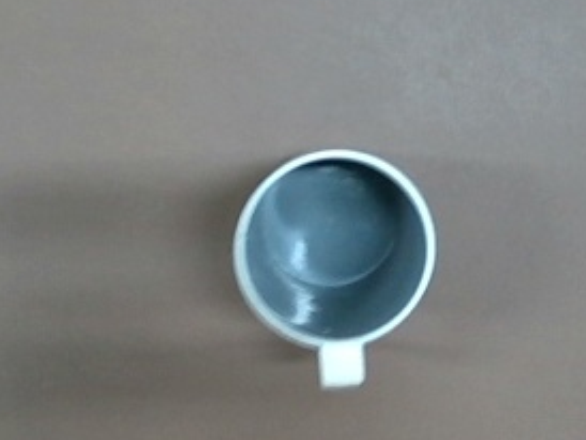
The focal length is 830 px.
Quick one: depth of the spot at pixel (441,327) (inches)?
17.2 inches
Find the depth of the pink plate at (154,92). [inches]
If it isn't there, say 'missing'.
missing
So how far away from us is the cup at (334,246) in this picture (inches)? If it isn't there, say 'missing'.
16.8 inches
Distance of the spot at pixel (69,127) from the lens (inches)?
16.9 inches
